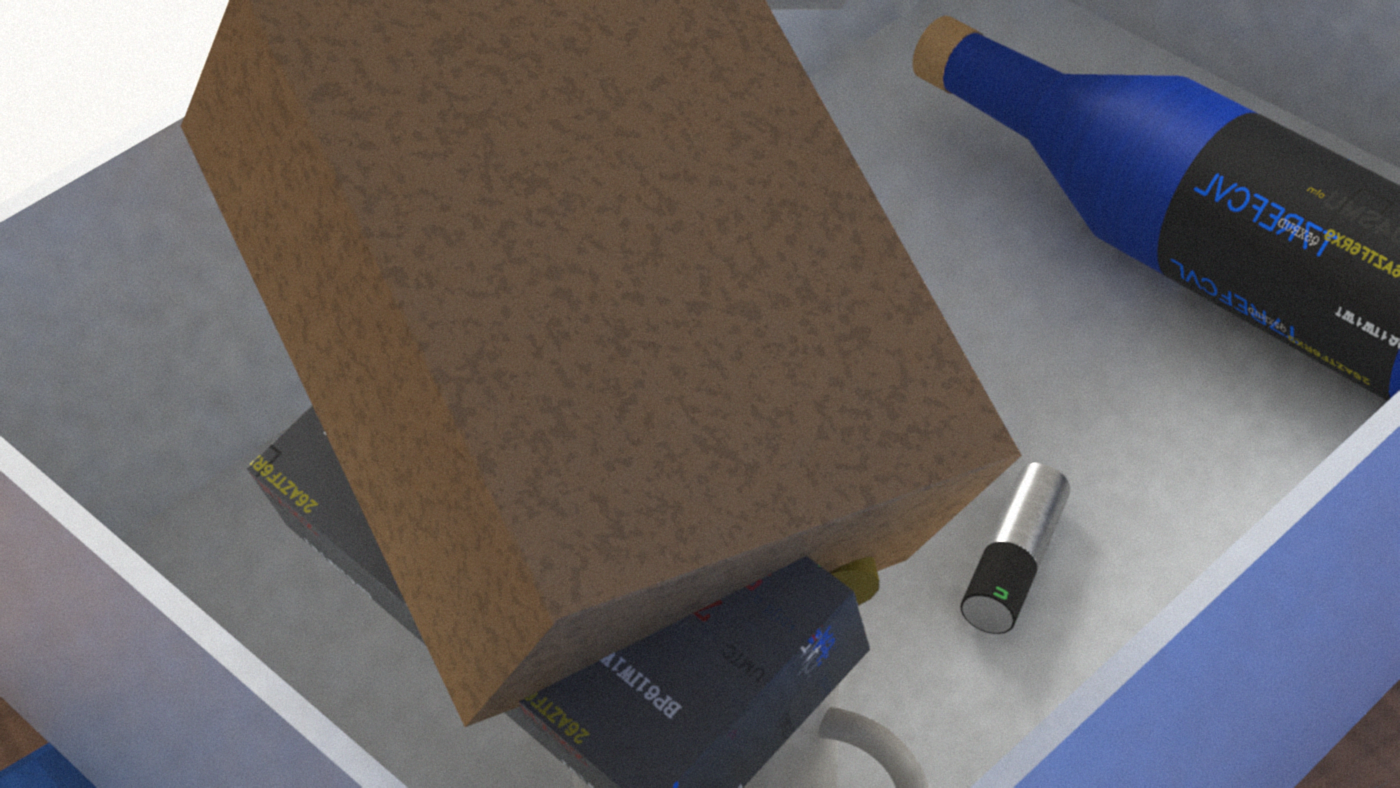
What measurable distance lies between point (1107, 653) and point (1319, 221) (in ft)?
0.63

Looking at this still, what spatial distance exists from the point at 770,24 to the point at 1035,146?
0.30 metres

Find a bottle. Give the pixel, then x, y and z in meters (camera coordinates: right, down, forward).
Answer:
[1205,196], at (0.200, -0.078, 0.968)

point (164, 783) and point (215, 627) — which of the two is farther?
point (164, 783)

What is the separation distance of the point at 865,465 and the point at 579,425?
0.09m

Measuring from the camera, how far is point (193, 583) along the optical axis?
92.4cm

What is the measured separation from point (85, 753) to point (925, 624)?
30.3cm

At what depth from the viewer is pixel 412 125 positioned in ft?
2.27

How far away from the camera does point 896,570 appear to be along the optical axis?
918 millimetres

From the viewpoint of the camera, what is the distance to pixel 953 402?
72.2 cm

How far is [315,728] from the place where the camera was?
664 mm

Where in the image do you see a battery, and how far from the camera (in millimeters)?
[1015,549], 897 millimeters

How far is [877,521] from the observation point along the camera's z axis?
0.71 meters

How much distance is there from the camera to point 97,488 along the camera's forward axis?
36.11 inches

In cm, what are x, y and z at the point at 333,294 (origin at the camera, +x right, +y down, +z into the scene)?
(-10.4, -2.8, 69.6)

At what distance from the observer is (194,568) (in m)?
0.93

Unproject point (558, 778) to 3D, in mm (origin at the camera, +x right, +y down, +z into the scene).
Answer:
(-49, 134, 855)

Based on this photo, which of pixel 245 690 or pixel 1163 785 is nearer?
pixel 245 690

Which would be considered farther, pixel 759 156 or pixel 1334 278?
pixel 1334 278
